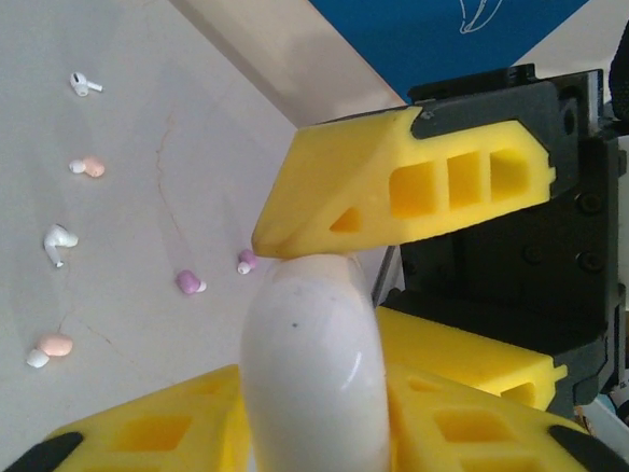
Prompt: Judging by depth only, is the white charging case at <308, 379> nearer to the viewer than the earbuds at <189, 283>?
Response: yes

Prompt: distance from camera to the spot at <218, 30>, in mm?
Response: approximately 699 mm

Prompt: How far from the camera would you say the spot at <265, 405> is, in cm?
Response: approximately 6.4 cm

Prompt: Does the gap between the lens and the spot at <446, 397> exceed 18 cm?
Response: no

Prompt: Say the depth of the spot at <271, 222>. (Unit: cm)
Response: approximately 8.6 cm

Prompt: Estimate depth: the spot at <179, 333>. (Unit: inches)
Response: approximately 13.9 in

